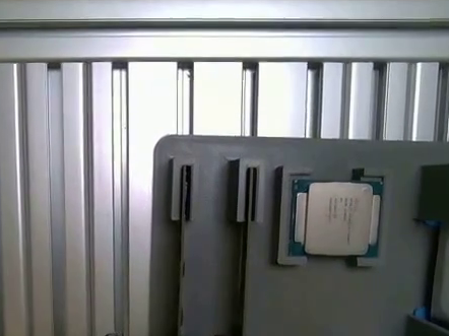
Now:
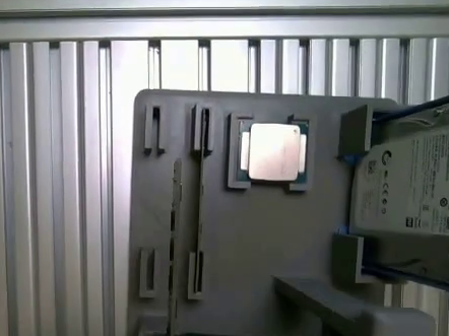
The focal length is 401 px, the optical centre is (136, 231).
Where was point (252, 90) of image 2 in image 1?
[310, 129]
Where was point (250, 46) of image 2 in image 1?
[309, 69]
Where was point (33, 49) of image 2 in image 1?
[25, 71]
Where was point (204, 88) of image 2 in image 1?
[248, 130]
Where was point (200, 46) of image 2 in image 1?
[244, 69]
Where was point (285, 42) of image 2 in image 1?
[355, 65]
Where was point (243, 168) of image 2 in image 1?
[298, 239]
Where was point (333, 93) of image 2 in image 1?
[415, 135]
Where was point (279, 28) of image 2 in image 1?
[348, 48]
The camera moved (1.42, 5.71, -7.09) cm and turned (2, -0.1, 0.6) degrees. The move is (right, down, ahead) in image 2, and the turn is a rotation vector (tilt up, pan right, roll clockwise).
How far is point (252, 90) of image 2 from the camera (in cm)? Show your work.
In image 1: (310, 129)
Lens distortion: small
With the camera's turn undone = (310, 129) rotated by (-2, 0.1, -0.6) degrees = (308, 142)
Shift in x = 308 − 252 = 56 px
Pixels from centre = 308 − 136 = 172 px
Depth = (focal length × move right − pixels from centre × move ahead) / shift = (401 × 1.42 − 172 × (-7.09)) / 56 = (569.42 − (-1219.48)) / 56 = 1788.9 / 56 = 31.9 cm
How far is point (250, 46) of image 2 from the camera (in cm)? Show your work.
In image 1: (309, 69)
Lens distortion: small
With the camera's turn undone = (309, 69) rotated by (-2, 0.1, -0.6) degrees = (306, 83)
Shift in x = 306 − 250 = 56 px
Pixels from centre = 306 − 136 = 170 px
Depth = (focal length × move right − pixels from centre × move ahead) / shift = (401 × 1.42 − 170 × (-7.09)) / 56 = (569.42 − (-1205.3)) / 56 = 1774.72 / 56 = 31.7 cm
